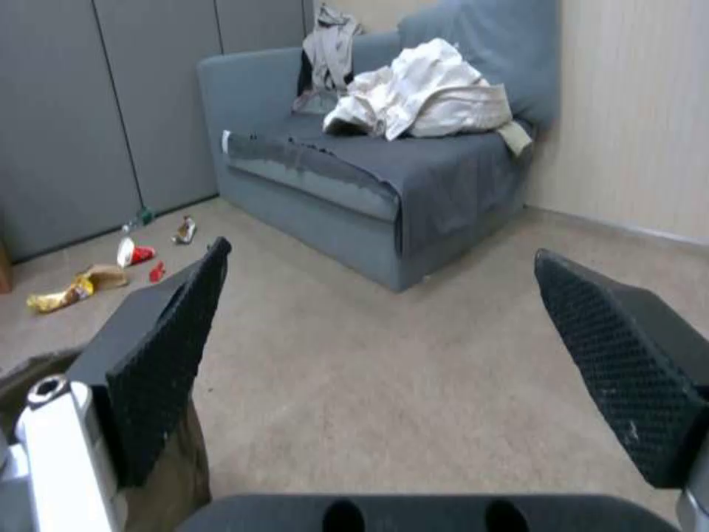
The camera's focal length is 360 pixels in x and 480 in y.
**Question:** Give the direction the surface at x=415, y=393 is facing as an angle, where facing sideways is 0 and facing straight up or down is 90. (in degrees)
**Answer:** 90°.

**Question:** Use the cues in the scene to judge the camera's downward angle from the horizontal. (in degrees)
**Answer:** 24°.

